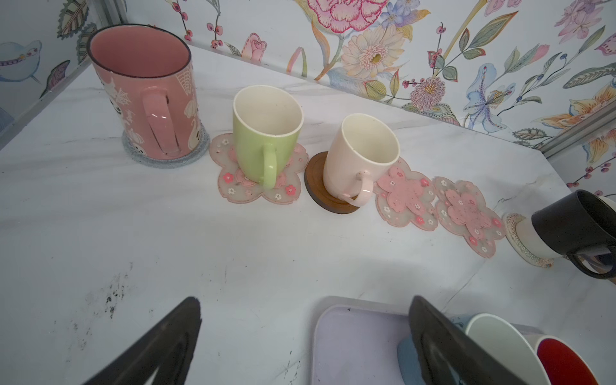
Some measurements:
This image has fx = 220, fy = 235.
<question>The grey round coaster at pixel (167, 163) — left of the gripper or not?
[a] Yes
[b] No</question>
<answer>a</answer>
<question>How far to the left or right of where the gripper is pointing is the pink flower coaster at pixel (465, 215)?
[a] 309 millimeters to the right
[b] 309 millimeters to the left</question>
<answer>a</answer>
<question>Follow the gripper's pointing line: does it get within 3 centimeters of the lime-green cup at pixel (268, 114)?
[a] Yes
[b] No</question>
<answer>b</answer>
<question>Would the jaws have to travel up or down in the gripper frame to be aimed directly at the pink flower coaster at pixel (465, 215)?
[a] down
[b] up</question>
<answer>a</answer>
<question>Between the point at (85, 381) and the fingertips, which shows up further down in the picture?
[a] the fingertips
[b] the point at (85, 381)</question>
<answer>b</answer>
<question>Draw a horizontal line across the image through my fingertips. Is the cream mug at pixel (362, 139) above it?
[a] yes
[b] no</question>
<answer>a</answer>
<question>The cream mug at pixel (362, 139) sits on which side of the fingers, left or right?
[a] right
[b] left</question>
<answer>a</answer>
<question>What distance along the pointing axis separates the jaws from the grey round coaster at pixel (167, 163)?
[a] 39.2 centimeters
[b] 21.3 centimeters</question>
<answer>b</answer>
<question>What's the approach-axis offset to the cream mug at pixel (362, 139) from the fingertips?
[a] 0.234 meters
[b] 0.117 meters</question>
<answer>a</answer>
